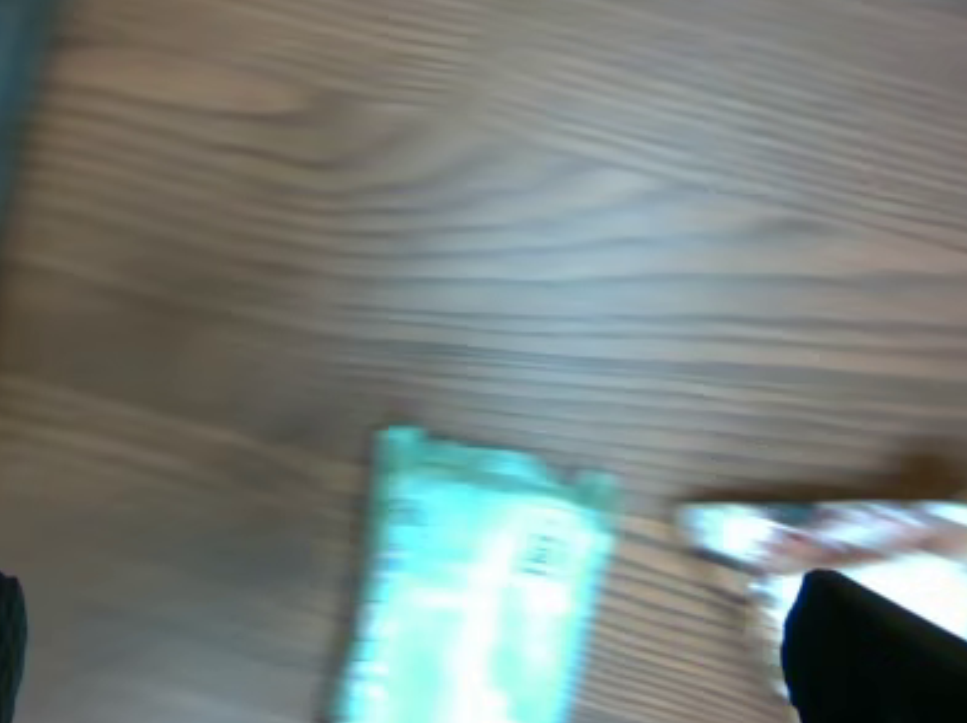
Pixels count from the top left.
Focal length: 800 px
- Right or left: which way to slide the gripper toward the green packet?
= right
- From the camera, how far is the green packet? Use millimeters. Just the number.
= 262
